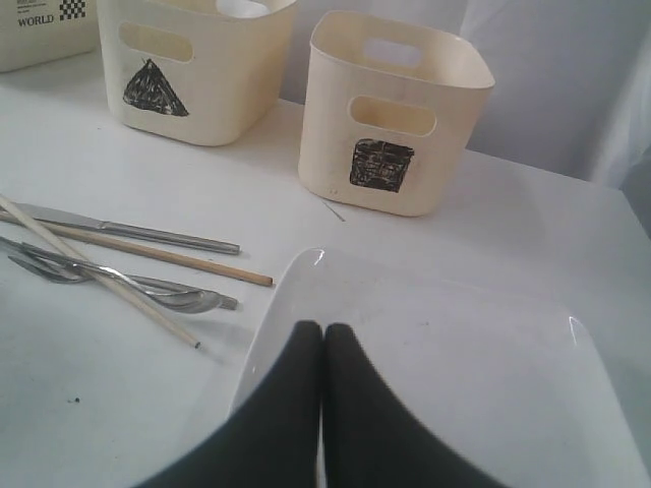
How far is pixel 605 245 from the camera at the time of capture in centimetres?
54.9

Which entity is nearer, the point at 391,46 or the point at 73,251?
the point at 73,251

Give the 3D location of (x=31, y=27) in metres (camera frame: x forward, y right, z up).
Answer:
(0.611, -0.355, 0.236)

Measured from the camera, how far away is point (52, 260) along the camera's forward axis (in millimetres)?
376

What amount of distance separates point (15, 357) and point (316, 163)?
1.010ft

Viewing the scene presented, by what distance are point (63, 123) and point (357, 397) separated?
1.902ft

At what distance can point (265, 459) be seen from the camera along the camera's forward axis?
0.214 feet

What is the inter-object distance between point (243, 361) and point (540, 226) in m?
0.384

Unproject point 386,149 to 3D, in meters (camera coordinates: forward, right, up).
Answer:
(0.483, 0.059, 0.070)

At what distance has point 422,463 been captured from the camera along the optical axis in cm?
5.9

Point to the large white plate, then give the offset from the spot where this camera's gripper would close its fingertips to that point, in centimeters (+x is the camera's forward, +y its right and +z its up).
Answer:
(458,376), offset (23.2, 9.4, -7.6)

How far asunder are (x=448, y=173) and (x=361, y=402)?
453mm

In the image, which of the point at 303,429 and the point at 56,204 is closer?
the point at 303,429

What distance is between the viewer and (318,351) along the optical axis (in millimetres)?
96

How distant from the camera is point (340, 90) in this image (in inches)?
17.93

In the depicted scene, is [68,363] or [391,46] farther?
[391,46]

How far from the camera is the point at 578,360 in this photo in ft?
1.254

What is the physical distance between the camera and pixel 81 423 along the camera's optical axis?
28.0 cm
